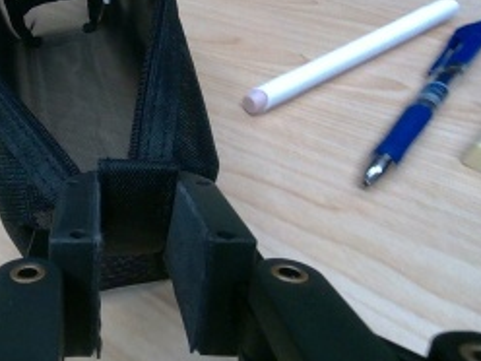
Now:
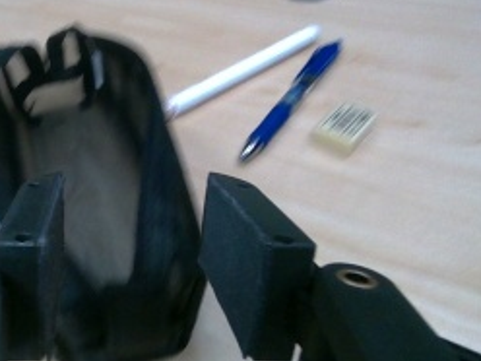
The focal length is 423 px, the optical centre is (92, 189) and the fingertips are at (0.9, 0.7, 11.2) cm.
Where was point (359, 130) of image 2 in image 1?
out of view
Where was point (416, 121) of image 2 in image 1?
out of view
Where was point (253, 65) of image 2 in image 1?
[368, 46]
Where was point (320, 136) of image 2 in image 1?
out of view
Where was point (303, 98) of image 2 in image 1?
[445, 97]
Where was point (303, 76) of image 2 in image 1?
[444, 67]
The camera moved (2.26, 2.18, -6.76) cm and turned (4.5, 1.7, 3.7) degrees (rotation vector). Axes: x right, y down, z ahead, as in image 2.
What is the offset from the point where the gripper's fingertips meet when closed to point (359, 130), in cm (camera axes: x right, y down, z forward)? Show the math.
In image 1: out of view, so can't triangulate
Estimated depth ~ 24.2 cm
Right of the camera = (x - centre x) * depth / focal length = (359 - 92) * 24.2 / 423 = 15.3 cm
Down from the camera = (y - centre y) * depth / focal length = (130 - 189) * 24.2 / 423 = -3.4 cm
Offset = (right, down, depth) - fingertips = (15.3, -3.4, 24.2) - (0.9, 0.7, 11.2) = (14.4, -4.1, 13.0) cm
Between the fingers? no
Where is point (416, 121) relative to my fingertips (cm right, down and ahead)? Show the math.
In image 1: out of view, so can't triangulate
Estimated depth ~ 25.7 cm
Right of the camera ~ 19.9 cm
Down from the camera ~ -4.2 cm
Offset = (right, down, depth) - fingertips = (19.9, -4.2, 25.7) - (0.9, 0.7, 11.2) = (19.0, -4.9, 14.5) cm
Between the fingers? no
